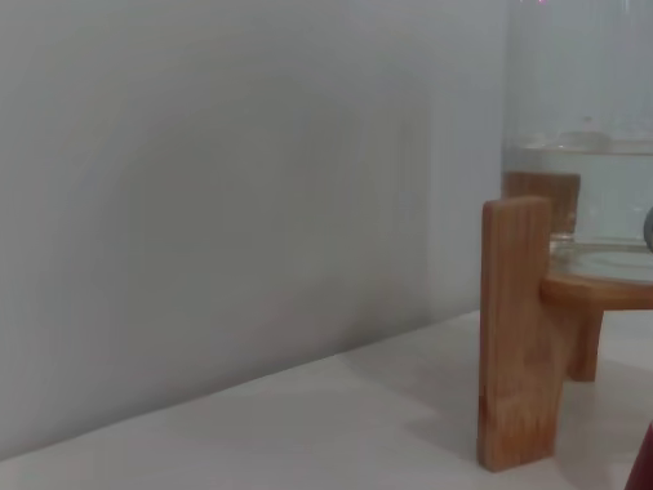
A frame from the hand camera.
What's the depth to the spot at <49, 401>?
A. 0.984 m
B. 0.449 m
B. 0.449 m
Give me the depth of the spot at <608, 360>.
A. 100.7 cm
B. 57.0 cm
B. 57.0 cm
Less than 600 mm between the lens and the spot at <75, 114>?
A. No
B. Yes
B. Yes
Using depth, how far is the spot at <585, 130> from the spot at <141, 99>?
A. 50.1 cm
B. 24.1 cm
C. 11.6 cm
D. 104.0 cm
B. 24.1 cm
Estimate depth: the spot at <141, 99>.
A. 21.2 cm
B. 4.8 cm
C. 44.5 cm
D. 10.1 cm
C. 44.5 cm
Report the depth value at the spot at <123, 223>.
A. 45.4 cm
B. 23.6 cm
A. 45.4 cm
